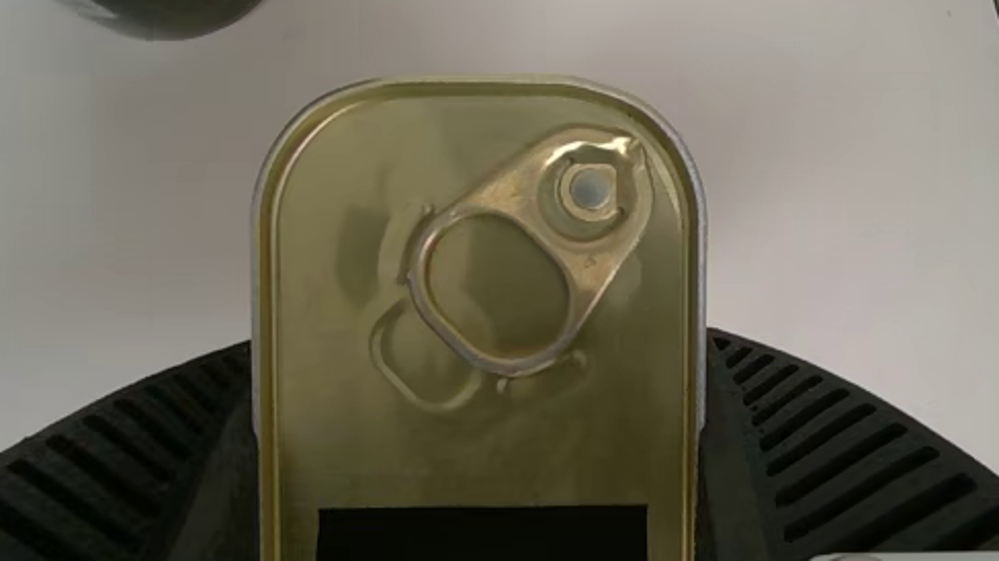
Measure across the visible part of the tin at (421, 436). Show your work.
Real size ≈ 5.2 cm
Edge pixels: (258, 436), (699, 436)
Size in the image = 699 - 258 = 441 px
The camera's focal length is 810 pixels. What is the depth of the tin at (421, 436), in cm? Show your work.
Depth = focal length * real size / size in the image = 810 * 5.2 / 441 = 9.6 cm
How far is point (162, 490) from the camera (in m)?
0.083
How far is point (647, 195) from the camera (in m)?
0.095
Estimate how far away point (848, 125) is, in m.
0.184
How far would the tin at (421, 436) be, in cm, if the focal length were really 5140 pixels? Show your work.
Depth = focal length * real size / size in the image = 5140 * 5.2 / 441 = 60.6 cm
